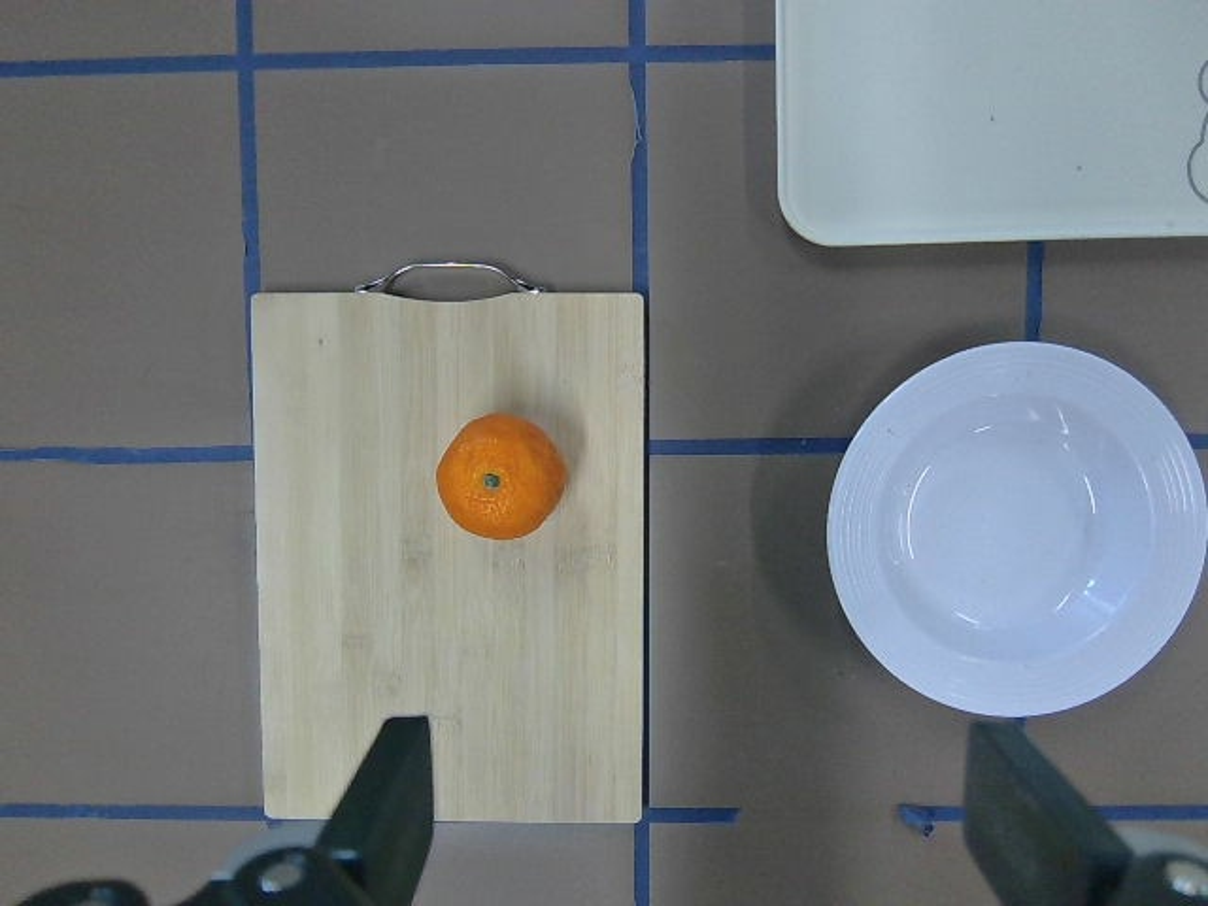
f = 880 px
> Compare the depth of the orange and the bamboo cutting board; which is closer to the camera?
orange
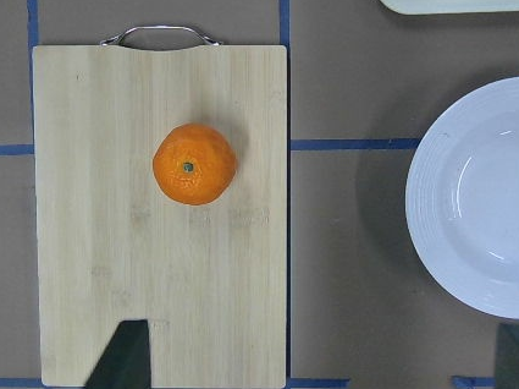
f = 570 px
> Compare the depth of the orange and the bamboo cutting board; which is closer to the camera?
orange
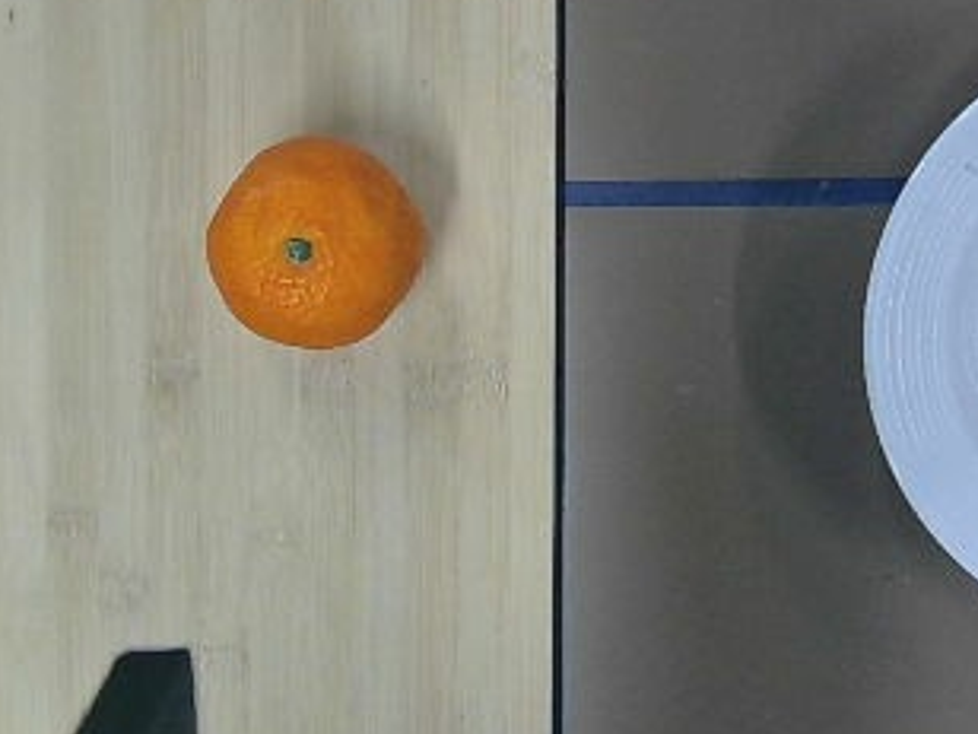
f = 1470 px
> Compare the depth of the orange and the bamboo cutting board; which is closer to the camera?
orange
